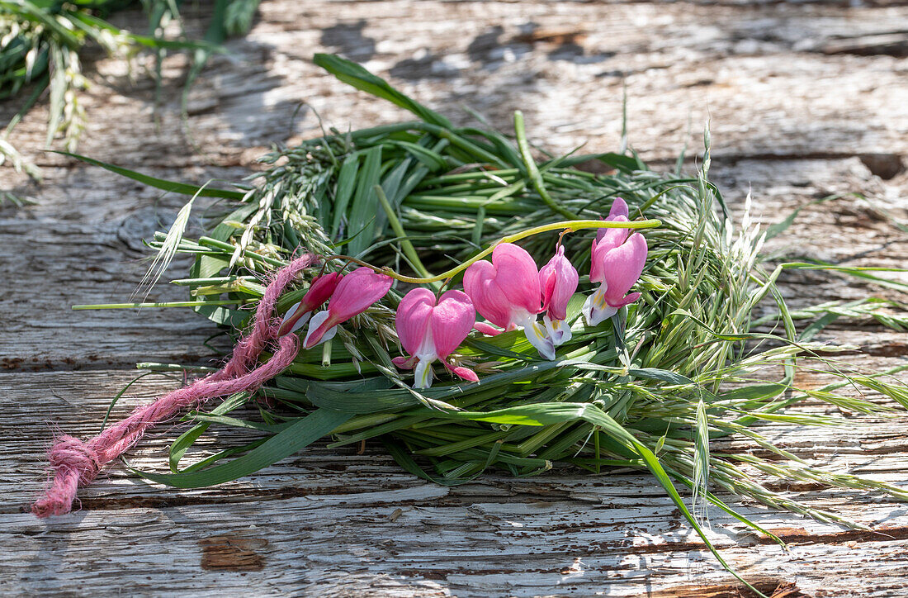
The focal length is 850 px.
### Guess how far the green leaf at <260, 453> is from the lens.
200 mm

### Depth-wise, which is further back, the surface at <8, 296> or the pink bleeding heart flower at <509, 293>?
the surface at <8, 296>

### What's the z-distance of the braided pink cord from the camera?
215 mm

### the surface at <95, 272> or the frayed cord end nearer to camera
the frayed cord end

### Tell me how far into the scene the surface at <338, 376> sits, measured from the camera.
210 mm

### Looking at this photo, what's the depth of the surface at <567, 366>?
206 mm

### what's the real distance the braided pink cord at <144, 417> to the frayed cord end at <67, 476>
22 mm

